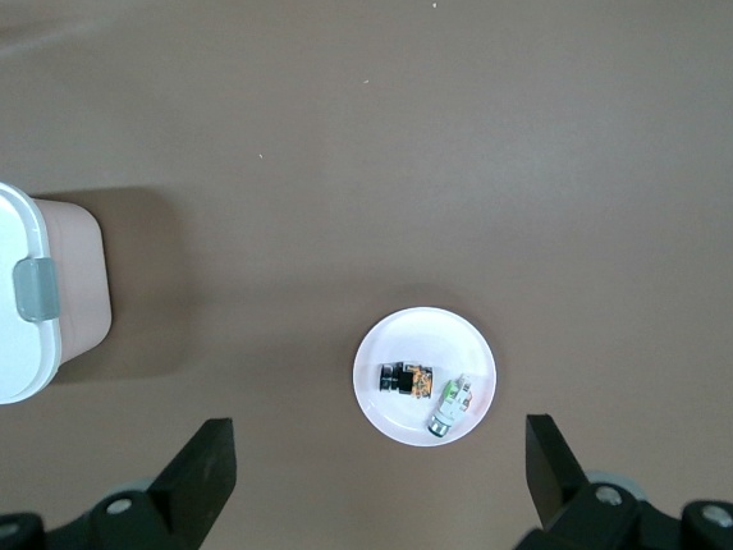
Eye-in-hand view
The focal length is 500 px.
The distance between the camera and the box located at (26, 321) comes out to 51.0 centimetres.
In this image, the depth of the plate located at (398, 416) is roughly 65.7 centimetres.
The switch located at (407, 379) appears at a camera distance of 63.3 centimetres.
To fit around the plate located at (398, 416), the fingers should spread 18.5 centimetres.
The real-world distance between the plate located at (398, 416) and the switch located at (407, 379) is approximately 6.2 centimetres.
